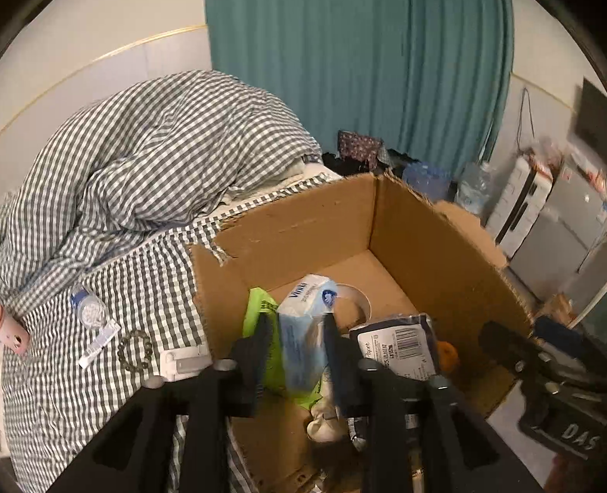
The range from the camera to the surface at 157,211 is 400 millimeters.
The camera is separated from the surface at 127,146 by 370 millimeters.
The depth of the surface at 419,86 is 1534 millimeters.
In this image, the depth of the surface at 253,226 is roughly 278 millimeters.
